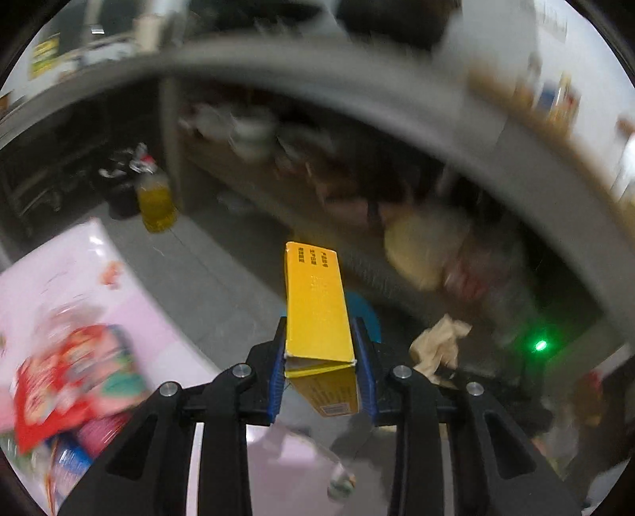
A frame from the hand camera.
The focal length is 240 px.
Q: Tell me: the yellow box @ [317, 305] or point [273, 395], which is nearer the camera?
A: That would be point [273, 395].
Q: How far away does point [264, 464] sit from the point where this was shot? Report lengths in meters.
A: It's roughly 0.176 meters from the lens.
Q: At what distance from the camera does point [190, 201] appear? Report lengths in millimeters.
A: I'd say 972 millimeters.
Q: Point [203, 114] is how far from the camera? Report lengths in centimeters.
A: Looks like 65.9 centimeters.
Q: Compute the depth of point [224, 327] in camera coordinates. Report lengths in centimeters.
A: Close to 72.5 centimeters.
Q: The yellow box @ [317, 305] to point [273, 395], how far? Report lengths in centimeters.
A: roughly 5.0 centimeters
